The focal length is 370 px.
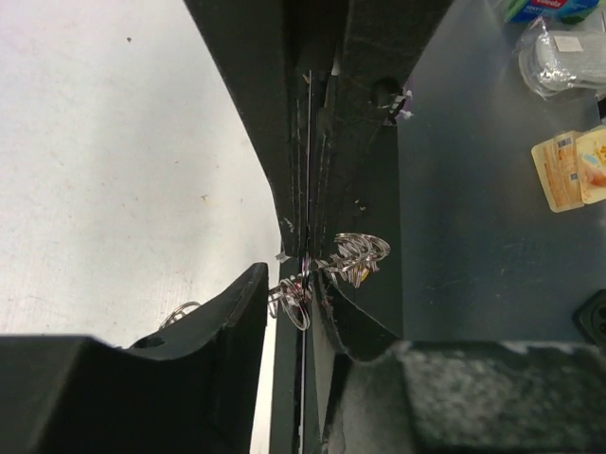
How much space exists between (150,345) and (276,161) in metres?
0.070

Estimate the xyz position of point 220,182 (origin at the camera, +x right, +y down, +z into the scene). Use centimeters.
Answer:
(-11.0, -6.7, 50.5)

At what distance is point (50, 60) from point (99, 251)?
280mm

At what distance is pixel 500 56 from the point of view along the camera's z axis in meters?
0.630

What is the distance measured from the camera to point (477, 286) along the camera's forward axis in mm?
529

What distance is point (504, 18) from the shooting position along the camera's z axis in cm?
65.0

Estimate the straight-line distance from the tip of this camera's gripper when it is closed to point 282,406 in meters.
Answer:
0.363

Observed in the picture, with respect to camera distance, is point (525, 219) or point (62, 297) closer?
point (62, 297)

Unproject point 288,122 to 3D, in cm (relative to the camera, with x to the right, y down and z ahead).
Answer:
(-0.4, -3.1, 10.8)

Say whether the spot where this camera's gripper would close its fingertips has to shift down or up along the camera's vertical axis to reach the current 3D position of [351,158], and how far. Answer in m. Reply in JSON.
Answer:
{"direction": "up", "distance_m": 0.040}

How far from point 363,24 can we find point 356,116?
0.087ft

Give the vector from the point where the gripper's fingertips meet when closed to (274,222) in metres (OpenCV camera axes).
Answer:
(-0.031, -0.028, 0.356)

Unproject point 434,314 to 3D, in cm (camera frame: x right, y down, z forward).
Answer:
(18.3, 11.5, 50.9)

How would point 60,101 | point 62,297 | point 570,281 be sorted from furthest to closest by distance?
point 570,281
point 60,101
point 62,297

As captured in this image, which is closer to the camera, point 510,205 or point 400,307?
point 400,307

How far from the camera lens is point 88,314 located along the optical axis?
1.456 feet

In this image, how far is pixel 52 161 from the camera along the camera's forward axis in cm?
47.6

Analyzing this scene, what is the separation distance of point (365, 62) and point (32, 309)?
0.499 m

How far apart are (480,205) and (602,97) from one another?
323 mm

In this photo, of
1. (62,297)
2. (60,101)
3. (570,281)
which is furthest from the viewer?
(570,281)

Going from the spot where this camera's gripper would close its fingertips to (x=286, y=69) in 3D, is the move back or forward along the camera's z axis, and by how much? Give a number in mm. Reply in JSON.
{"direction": "back", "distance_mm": 57}

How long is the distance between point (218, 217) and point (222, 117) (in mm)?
146

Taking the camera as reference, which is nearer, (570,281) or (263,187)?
(263,187)

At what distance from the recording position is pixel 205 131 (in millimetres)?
518

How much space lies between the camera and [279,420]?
449 millimetres

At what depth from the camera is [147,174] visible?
492mm

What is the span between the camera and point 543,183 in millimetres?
578
